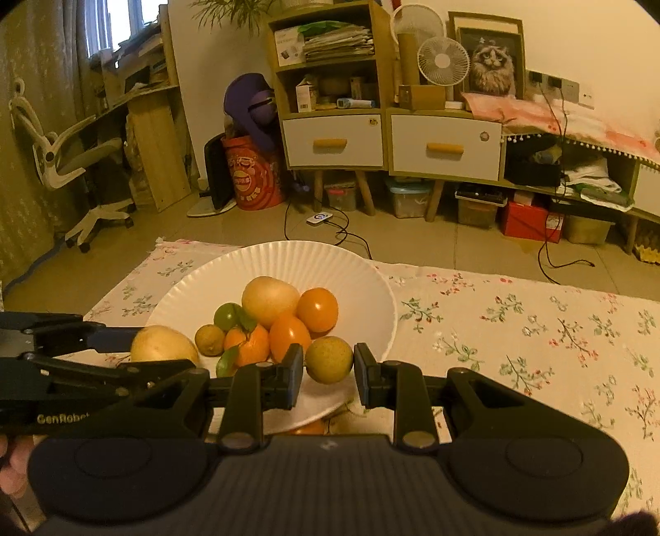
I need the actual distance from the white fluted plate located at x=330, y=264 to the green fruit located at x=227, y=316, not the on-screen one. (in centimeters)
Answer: 11 cm
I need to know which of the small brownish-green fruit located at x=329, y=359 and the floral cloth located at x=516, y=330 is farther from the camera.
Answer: The floral cloth
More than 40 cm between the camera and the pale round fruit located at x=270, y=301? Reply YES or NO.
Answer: NO
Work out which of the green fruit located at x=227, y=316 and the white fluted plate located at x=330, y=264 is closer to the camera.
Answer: The green fruit
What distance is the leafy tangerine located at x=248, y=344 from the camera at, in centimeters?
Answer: 22 cm
